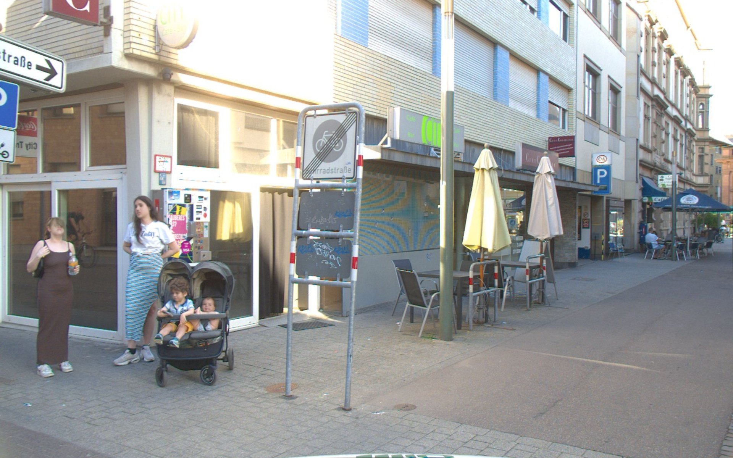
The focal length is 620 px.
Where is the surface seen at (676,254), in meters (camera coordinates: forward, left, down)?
(26.39, -13.00, 1.19)

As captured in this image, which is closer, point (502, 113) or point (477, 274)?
point (477, 274)

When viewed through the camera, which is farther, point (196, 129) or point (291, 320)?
point (196, 129)

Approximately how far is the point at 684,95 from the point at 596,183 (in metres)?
31.8

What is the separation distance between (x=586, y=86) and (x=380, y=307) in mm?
15431

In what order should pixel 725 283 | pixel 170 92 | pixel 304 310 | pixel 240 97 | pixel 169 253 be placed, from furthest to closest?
1. pixel 725 283
2. pixel 304 310
3. pixel 240 97
4. pixel 170 92
5. pixel 169 253

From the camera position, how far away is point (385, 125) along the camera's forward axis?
1112cm

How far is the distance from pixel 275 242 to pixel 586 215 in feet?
63.6

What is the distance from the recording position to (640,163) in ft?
104

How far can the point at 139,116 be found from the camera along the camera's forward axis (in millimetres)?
7267

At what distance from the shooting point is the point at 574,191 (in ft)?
70.6

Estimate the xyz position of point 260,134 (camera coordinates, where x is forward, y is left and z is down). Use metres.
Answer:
(26.37, 4.78, -3.72)

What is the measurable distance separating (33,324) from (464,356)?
5987 millimetres

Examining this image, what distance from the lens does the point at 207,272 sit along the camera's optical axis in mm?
6468

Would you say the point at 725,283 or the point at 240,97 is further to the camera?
the point at 725,283

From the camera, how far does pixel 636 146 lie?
29.5 metres

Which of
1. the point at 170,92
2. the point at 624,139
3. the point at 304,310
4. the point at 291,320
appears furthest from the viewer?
the point at 624,139

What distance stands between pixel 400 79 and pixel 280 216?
358cm

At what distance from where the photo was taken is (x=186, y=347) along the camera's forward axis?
616 centimetres

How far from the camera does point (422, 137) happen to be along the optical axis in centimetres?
1070

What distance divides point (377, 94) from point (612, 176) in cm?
1902

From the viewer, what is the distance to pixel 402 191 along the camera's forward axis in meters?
11.7

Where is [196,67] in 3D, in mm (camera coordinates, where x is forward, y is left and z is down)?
(7439, 2122, -1813)
